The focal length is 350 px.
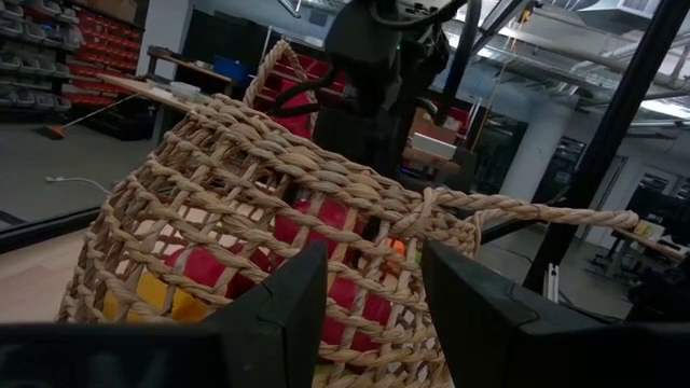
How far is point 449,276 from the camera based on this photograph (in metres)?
0.085

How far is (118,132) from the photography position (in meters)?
3.324

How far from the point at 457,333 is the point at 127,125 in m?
3.972

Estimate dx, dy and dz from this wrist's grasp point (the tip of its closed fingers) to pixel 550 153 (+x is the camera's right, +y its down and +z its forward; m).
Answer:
(2.601, -0.584, 4.363)

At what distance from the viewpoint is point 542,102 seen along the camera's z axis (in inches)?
177.19

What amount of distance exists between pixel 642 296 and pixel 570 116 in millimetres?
4495

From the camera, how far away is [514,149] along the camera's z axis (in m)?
4.560

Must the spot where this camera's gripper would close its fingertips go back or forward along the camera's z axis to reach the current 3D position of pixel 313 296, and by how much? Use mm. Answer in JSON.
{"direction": "back", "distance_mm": 31}

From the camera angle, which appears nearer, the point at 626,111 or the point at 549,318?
the point at 549,318

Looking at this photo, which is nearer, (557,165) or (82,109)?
(82,109)

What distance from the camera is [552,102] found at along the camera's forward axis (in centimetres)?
446.0

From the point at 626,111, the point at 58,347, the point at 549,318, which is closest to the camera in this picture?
the point at 58,347

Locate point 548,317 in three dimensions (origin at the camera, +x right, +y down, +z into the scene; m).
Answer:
(0.035, 0.021, 0.061)

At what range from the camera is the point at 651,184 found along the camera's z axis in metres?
4.233

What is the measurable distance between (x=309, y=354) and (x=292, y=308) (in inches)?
0.78

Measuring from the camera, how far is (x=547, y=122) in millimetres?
4506

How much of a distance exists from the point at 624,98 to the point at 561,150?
4.531 metres

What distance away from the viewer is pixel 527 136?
453.4 centimetres

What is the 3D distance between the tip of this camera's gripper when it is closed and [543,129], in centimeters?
514.3

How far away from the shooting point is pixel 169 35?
4.027 m

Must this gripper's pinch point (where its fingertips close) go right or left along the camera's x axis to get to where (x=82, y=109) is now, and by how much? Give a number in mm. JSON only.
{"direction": "left", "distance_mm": 2537}

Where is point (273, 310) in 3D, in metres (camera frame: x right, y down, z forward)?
(-0.014, 0.021, 0.063)

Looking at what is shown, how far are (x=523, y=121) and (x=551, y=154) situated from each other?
0.559 meters

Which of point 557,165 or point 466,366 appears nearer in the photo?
point 466,366

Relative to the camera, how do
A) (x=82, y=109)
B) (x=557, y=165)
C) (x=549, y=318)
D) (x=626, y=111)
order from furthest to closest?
(x=557, y=165), (x=82, y=109), (x=626, y=111), (x=549, y=318)

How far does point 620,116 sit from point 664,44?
12.9cm

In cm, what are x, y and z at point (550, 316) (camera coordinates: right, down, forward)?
(3.6, 2.1, 6.2)
